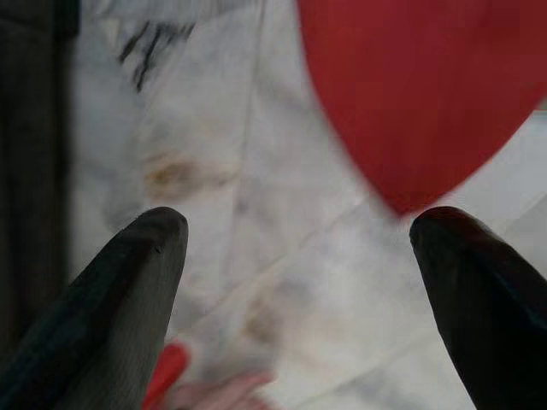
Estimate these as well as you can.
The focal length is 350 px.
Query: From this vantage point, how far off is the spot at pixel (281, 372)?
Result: ~83.7 cm
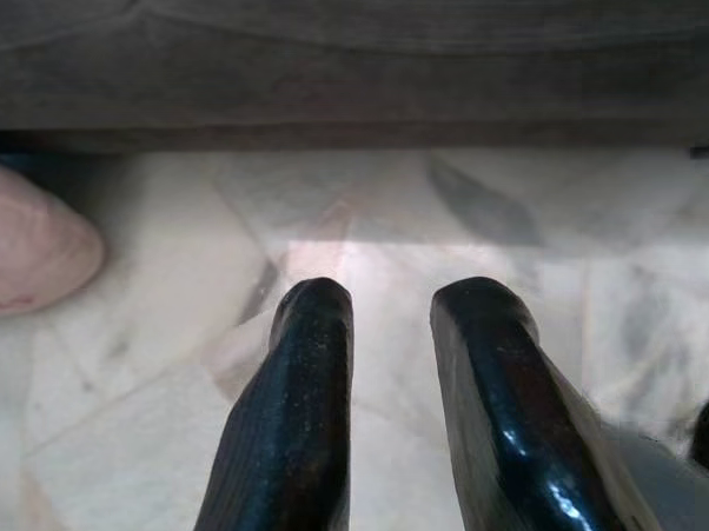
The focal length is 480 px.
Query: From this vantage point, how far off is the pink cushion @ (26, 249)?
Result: ~55.2 cm
